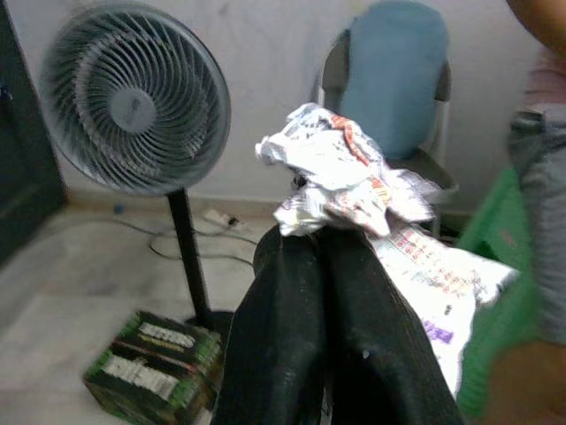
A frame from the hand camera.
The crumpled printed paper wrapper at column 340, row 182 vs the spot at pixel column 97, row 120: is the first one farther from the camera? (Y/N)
N
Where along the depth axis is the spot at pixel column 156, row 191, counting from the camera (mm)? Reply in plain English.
Looking through the camera, the spot at pixel column 156, row 191 is about 521 millimeters away.
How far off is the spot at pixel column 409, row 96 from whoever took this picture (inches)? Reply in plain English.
Along the camera's viewing axis, the spot at pixel column 409, row 96 is 40.7 inches out.
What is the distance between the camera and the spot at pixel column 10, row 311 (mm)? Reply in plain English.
The spot at pixel column 10, row 311 has a depth from the camera of 957 millimeters.
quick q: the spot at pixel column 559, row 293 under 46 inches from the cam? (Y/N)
Y
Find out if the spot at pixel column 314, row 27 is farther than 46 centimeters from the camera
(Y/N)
Y
